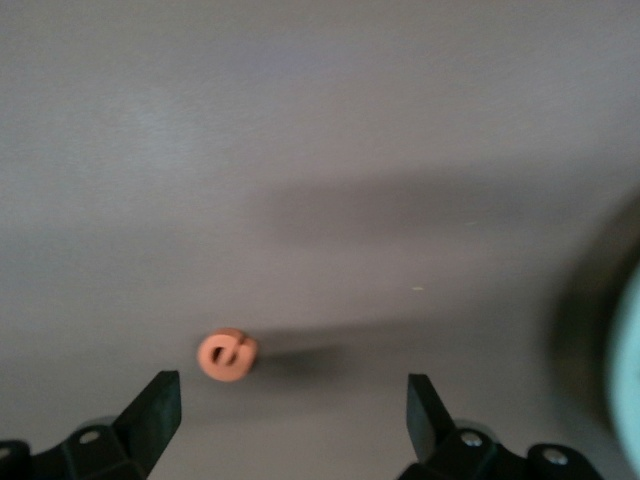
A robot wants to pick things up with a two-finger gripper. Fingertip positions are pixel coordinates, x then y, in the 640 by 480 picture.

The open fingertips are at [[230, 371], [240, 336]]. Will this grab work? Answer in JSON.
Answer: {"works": false, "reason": "too_narrow"}

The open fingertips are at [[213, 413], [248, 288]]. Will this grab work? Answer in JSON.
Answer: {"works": true}

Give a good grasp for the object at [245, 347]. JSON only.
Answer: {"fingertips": [[186, 329], [270, 375]]}

